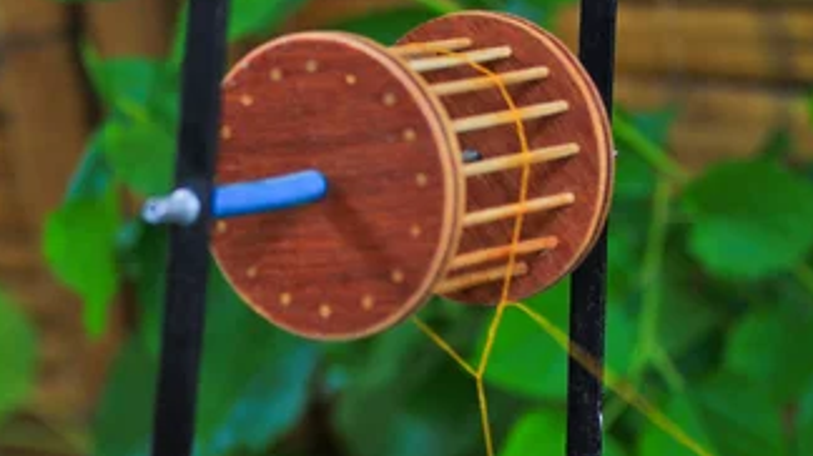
- i need the depth for the wooden reel rim near <362, 174>
I need it in inches.
- approximately 45.7 inches
- Give me the range from the camera to the wooden spool near <410, 174>. I need it in inches.
- approximately 45.2 inches
- If you measured straight from the wooden spool near <410, 174> to the wooden reel rim near <362, 174> with a ruler, what would you get? I need it in inches.
- approximately 0.8 inches
- Estimate the camera's range to the spot at pixel <340, 63>. I need it in inches.
- approximately 45.5 inches
- How far do you reckon the spot at pixel <568, 149> is from the spot at pixel <312, 144>? I need it in inches.
- approximately 5.0 inches
